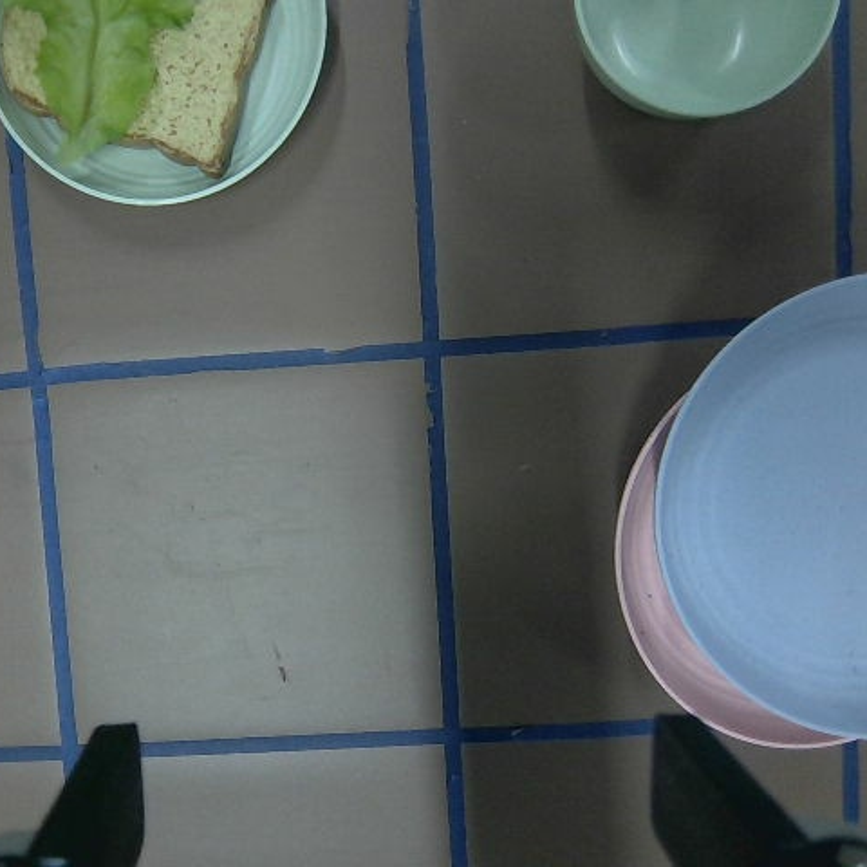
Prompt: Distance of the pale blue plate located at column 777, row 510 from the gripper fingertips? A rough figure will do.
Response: 41 centimeters

